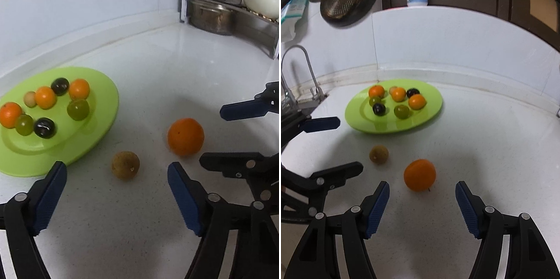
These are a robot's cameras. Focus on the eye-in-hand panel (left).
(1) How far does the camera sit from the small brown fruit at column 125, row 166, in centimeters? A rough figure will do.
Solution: 15 cm
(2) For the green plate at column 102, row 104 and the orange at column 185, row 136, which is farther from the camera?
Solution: The green plate
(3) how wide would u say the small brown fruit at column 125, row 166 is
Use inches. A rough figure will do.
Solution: 1 in
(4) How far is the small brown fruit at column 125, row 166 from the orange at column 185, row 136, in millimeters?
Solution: 66 mm
